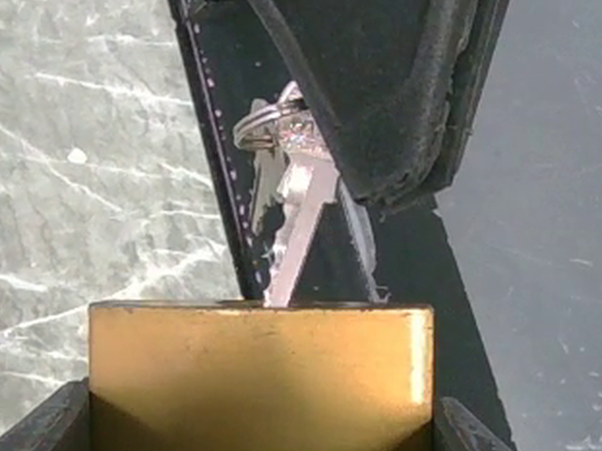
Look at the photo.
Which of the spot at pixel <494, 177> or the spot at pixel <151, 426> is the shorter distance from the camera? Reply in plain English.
Of the spot at pixel <494, 177> and the spot at pixel <151, 426>, the lower depth value goes to the spot at pixel <151, 426>.
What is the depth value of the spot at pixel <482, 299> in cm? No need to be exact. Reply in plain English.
The depth at the spot at pixel <482, 299> is 48 cm.
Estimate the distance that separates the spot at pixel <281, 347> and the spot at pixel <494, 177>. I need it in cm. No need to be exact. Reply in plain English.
The spot at pixel <494, 177> lies at a distance from the spot at pixel <281, 347> of about 41 cm.
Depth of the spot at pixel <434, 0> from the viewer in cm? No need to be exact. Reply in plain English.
The distance between the camera and the spot at pixel <434, 0> comes out to 12 cm.
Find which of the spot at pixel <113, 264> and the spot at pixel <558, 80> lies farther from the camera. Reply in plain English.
Comparing the spot at pixel <558, 80> and the spot at pixel <113, 264>, the more distant object is the spot at pixel <558, 80>.
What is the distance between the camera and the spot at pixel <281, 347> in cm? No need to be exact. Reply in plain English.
Looking through the camera, the spot at pixel <281, 347> is about 13 cm away.
